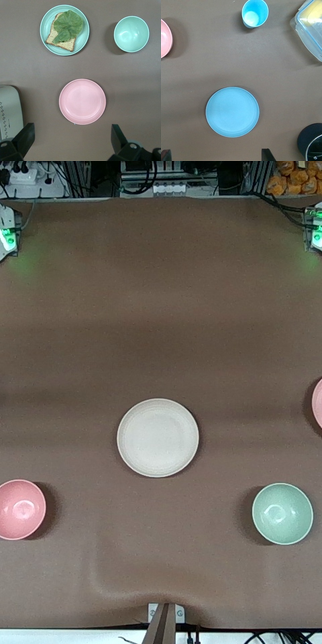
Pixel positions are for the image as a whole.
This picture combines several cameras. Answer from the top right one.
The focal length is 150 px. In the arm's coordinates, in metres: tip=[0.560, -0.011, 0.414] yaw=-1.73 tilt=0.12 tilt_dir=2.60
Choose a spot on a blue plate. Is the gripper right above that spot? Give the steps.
Blue plate: at (232, 112)
Going straight down, the gripper lands at: (228, 86)
Gap right in the picture ~ 0.015 m
Gap up in the picture ~ -0.103 m
Picture right, in the arm's axes = (cos(yaw), sin(yaw)) = (cos(-1.73), sin(-1.73)) = (-0.159, -0.987)
Picture up, in the arm's axes = (-sin(yaw), cos(yaw)) = (0.987, -0.159)
Move = gap right * picture right + gap up * picture up = 0.015 * (-0.159, -0.987) + (-0.103) * (0.987, -0.159) = (-0.104, 0.002) m
Goal = tip + move = (0.560, -0.011) + (-0.104, 0.002) = (0.456, -0.009) m
Distance to move = sqrt((-0.104)**2 + 0.002**2) = 0.104 m
Lined up (within 0.02 m)? 0.104 >= 0.02, so no
